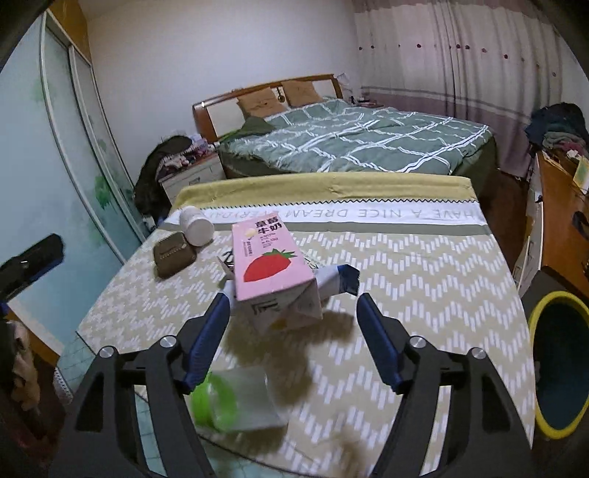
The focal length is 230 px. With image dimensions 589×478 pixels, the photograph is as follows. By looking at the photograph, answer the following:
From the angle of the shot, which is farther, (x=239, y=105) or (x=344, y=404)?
(x=239, y=105)

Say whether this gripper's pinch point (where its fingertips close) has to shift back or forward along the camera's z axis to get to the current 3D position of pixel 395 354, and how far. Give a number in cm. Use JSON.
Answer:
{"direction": "back", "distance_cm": 6.1}

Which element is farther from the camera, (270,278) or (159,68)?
(159,68)

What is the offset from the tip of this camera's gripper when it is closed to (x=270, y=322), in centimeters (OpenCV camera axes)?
(-1.6, 1.9, 1.6)

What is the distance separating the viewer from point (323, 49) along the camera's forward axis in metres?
2.274

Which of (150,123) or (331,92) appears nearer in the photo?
(150,123)

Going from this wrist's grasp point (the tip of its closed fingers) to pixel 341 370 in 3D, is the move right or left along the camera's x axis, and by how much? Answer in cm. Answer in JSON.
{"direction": "right", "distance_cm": 4.1}

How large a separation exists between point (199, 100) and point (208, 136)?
445 mm

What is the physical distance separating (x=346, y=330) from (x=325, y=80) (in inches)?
128.04

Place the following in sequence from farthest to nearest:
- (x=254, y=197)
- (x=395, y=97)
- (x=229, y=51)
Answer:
(x=395, y=97)
(x=229, y=51)
(x=254, y=197)

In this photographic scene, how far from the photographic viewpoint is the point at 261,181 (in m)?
0.438

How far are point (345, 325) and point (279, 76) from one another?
9.561 feet

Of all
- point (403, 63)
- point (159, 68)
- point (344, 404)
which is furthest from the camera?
point (403, 63)

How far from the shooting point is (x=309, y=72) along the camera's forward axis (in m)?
2.378

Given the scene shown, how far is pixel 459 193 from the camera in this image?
291 mm

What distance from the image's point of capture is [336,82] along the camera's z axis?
2566 mm

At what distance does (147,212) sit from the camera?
180.2 centimetres

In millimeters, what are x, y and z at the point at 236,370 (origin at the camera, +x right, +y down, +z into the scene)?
(-40, 92, 138)

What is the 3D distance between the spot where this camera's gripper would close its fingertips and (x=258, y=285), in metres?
0.025

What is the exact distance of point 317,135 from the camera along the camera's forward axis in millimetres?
1379

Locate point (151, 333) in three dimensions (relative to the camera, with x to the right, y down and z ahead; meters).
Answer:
(-0.176, 0.116, 0.225)

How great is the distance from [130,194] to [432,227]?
226.7cm

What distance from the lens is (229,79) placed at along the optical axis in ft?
6.457

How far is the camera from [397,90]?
243.5 cm

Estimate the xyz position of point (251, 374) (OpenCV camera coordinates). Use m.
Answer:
(-0.028, 0.092, 0.134)

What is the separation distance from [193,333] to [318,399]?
0.420ft

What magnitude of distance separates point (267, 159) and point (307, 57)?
218.4cm
